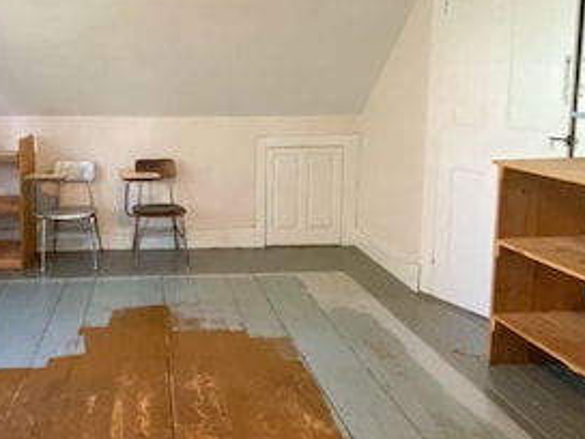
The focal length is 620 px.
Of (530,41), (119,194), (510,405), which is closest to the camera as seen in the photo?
(510,405)

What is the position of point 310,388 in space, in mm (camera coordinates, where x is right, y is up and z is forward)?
(50, -687, 2705)

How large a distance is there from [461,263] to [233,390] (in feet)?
5.48

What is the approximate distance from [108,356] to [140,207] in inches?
63.0

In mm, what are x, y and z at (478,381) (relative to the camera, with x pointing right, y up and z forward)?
(747, -668, 2887)

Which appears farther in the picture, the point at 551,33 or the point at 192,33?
the point at 192,33

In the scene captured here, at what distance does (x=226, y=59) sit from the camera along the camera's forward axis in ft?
13.5

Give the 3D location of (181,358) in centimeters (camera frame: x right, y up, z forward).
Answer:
(-52, -63, 288)

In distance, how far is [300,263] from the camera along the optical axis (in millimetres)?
4508

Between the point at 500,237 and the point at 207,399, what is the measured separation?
1414mm

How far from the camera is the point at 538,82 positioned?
3183mm

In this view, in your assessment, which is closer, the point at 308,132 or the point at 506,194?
the point at 506,194

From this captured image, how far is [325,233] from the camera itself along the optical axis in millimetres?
5005

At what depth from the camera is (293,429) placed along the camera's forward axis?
7.82 feet

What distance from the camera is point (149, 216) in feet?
14.3

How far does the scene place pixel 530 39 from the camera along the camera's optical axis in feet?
10.5

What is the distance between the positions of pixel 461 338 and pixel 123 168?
8.43 ft

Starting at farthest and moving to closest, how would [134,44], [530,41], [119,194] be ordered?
[119,194] > [134,44] > [530,41]

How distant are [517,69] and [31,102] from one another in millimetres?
3078

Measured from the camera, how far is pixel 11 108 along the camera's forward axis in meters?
4.19

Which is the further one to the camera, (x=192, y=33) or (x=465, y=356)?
(x=192, y=33)

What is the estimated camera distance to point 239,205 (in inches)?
189

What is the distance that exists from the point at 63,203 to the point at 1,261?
71 centimetres
